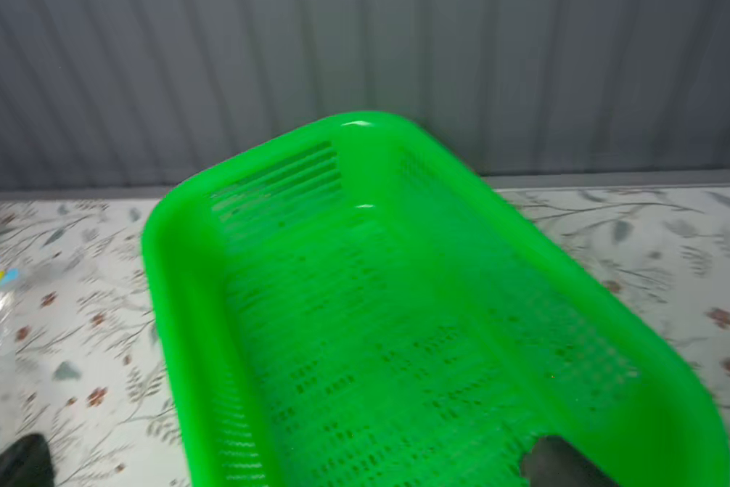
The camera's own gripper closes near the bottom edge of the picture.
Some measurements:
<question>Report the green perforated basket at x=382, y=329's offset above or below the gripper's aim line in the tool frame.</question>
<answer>down by 0.201 m</answer>
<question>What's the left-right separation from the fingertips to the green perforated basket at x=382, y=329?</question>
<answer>right by 0.071 m</answer>
